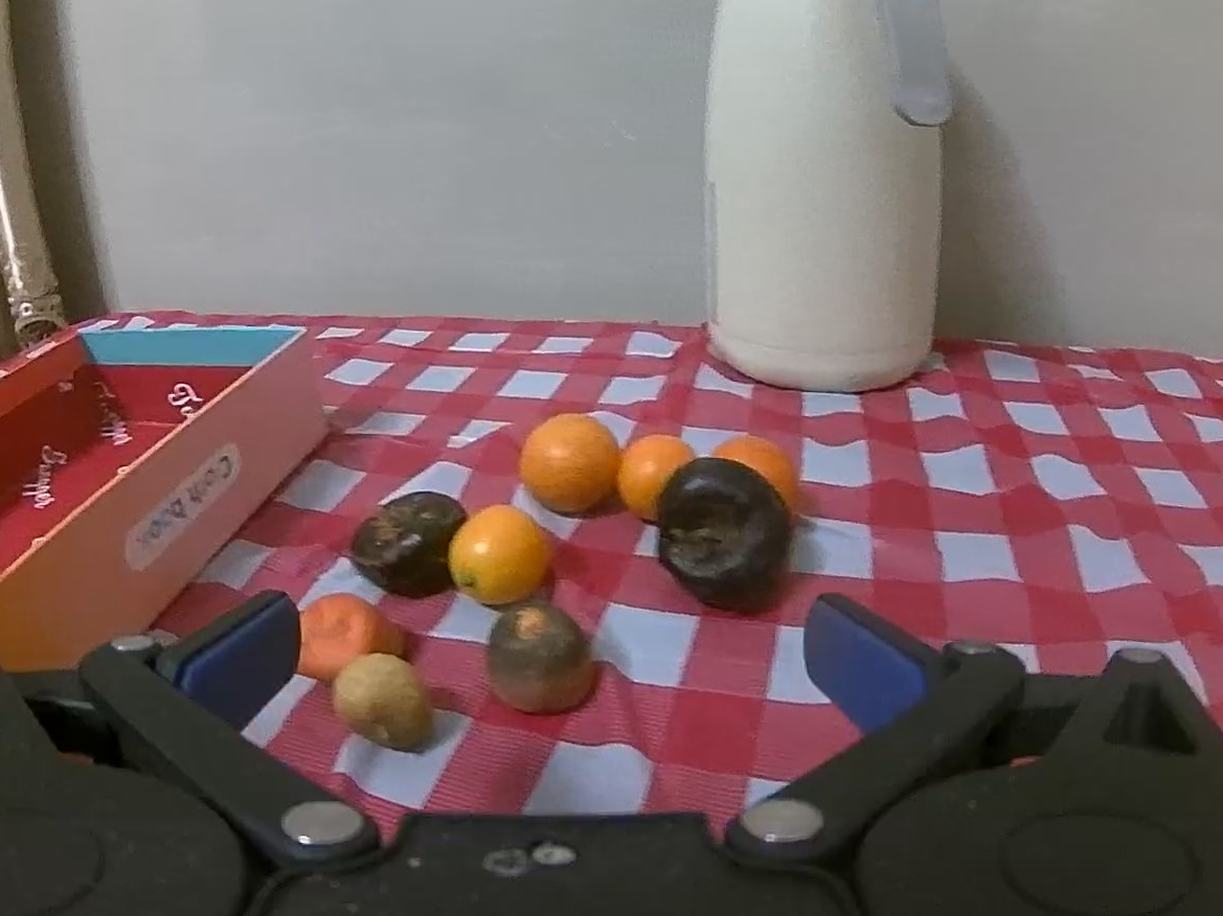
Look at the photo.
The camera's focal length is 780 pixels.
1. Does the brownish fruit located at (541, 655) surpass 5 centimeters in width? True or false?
false
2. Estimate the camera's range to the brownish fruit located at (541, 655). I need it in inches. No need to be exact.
It's roughly 8 inches from the lens.
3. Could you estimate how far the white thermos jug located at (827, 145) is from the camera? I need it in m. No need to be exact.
Roughly 0.33 meters from the viewpoint.
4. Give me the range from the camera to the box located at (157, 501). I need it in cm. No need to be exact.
Roughly 25 centimeters.
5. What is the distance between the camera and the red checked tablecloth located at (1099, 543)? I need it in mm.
It's about 239 millimeters away.
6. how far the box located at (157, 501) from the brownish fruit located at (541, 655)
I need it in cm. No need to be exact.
Straight line: 15 centimeters.
